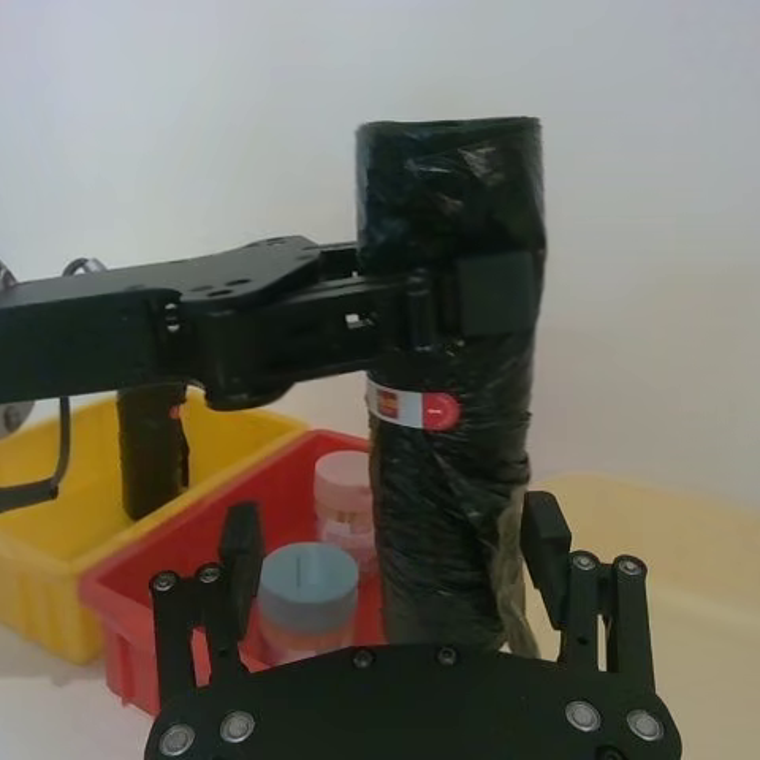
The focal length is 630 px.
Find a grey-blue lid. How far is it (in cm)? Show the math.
Location: (309, 578)
Endpoints: (307, 543), (307, 632)
Apparent span = 632 - 543 = 89 px
Real span ≈ 4.6 cm
Distance = focal length * real span / apparent span = 630 * 4.6 / 89 = 32.6 cm
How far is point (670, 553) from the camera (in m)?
0.433
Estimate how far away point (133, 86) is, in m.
0.608
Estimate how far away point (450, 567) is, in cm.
17.2
